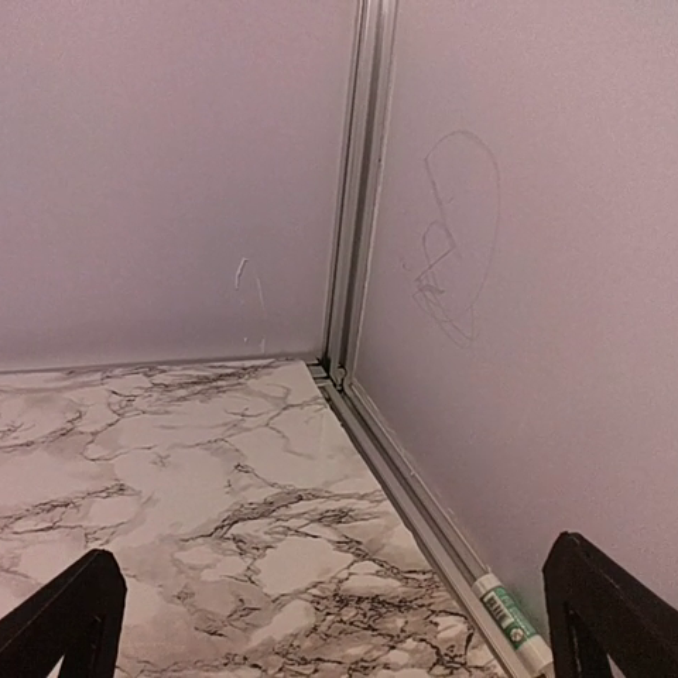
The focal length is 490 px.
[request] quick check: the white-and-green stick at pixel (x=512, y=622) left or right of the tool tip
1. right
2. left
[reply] 1.
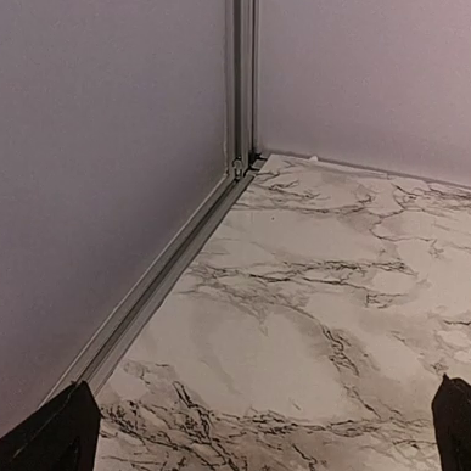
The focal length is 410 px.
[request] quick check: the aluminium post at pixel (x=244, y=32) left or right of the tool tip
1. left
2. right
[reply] 1.
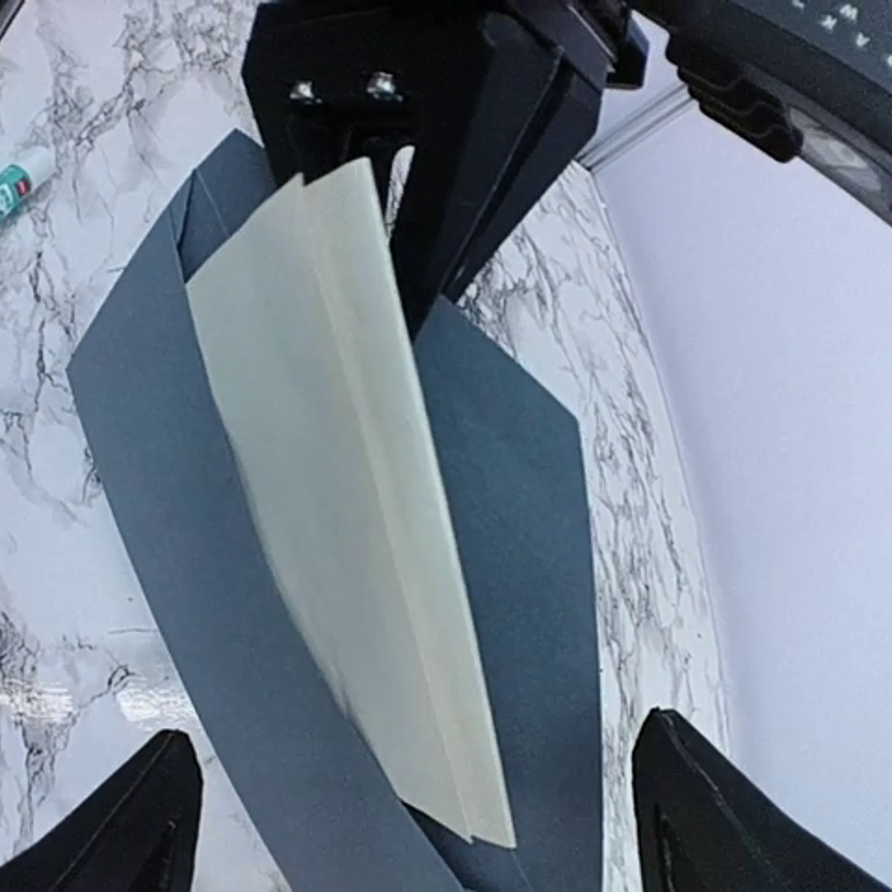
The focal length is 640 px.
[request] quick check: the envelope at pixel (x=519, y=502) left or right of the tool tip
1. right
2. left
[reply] 1.
